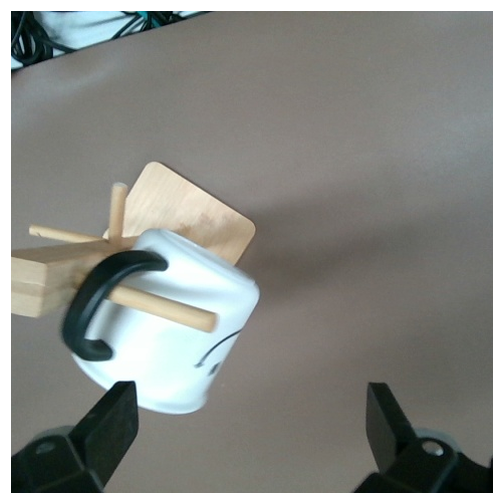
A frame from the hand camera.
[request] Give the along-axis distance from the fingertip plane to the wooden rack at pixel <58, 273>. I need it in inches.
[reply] 1.2 in.
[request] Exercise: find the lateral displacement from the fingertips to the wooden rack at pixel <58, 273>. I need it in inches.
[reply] Left by 3.8 in.
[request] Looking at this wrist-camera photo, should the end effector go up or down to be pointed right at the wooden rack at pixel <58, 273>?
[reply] Up.
